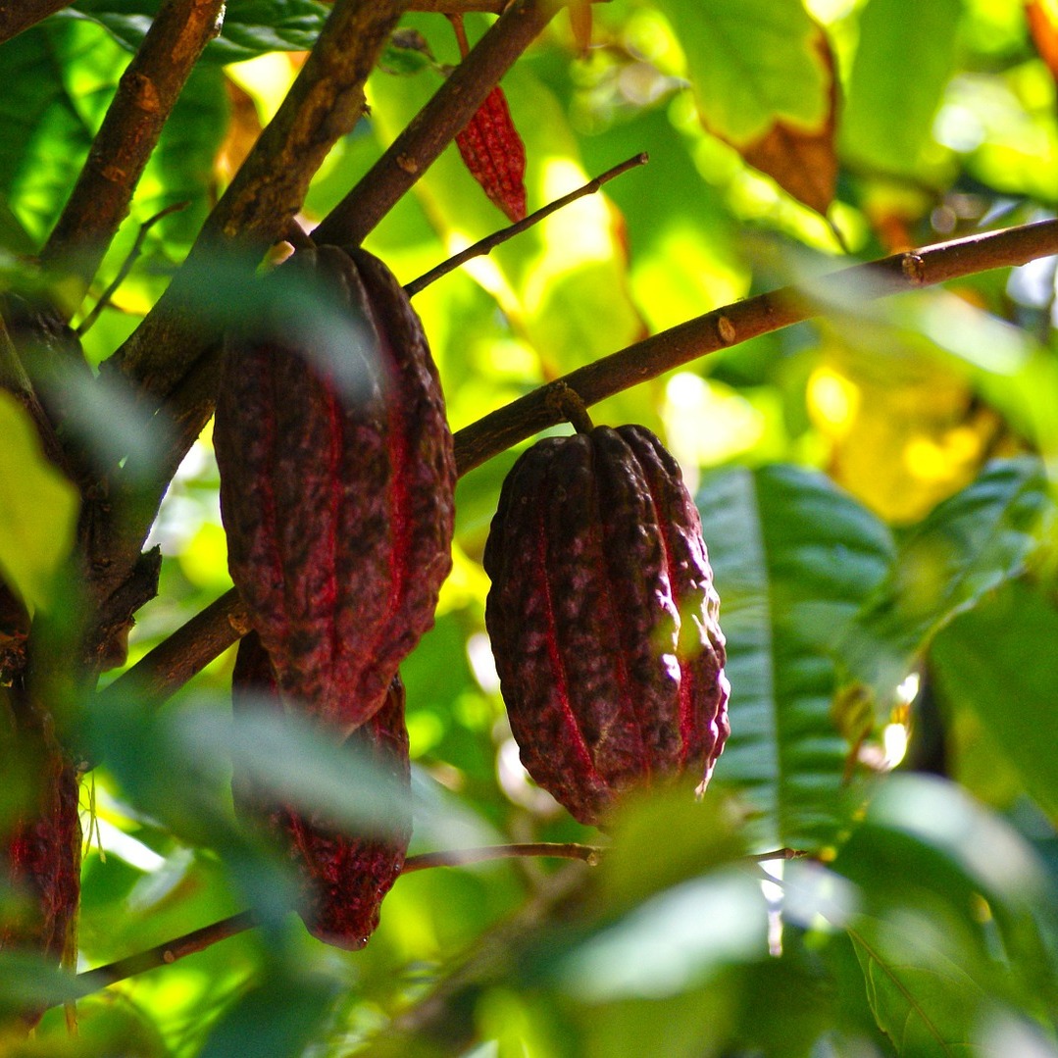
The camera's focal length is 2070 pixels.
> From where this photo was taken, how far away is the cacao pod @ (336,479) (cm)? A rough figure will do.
68 centimeters.
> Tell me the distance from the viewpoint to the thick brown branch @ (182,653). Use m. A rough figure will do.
0.78 meters.
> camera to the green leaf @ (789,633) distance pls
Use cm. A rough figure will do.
104 centimeters.
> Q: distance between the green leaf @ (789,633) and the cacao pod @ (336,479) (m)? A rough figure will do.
0.41 meters.
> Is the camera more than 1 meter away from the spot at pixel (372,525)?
No.
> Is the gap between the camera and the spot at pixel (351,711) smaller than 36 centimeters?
No.
